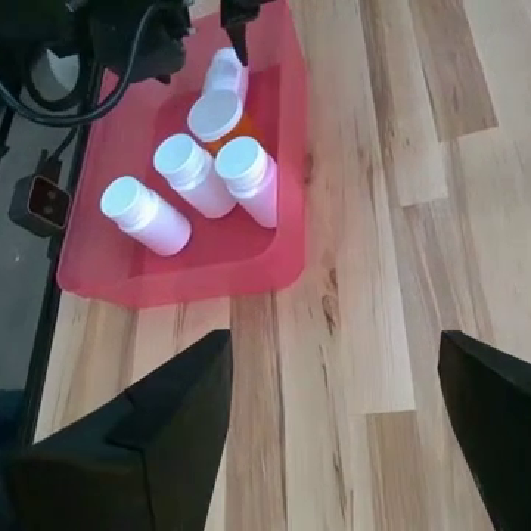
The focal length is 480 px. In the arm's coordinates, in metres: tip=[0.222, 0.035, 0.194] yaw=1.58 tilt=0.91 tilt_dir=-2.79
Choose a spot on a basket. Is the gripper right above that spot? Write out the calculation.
Basket: at (201, 273)
Going straight down, the gripper lands at: (458, 449)
Offset right in the picture ≈ -0.146 m
Offset up in the picture ≈ 0.113 m
Picture right, in the arm's axes = (cos(yaw), sin(yaw)) = (cos(1.58), sin(1.58)) = (-0.009, 1.000)
Picture up, in the arm's axes = (-sin(yaw), cos(yaw)) = (-1.000, -0.009)
Move = offset right × picture right + offset up × picture up = -0.146 × (-0.009, 1.000) + 0.113 × (-1.000, -0.009) = (-0.112, -0.147) m
New position = tip + move = (0.222, 0.035) + (-0.112, -0.147) = (0.110, -0.112) m
Length of the move = √((-0.112)² + (-0.147)²) = 0.185 m
Lined up (within 0.02 m)? 0.185 ≥ 0.02, so no
